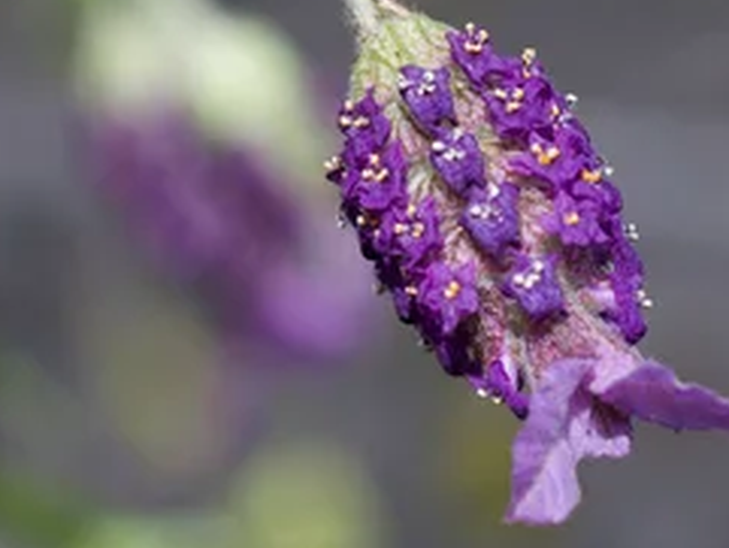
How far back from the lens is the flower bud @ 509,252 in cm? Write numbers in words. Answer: twenty-two centimetres
